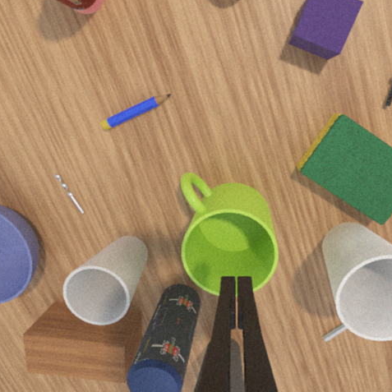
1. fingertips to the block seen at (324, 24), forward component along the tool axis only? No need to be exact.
Close to 0.16m.
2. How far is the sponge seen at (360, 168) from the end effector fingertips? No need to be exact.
roughly 0.22m
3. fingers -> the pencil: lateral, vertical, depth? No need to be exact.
0.11m left, 0.09m up and 0.20m forward from the fingertips.
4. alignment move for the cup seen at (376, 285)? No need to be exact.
About 0.16m right and 0.09m down.
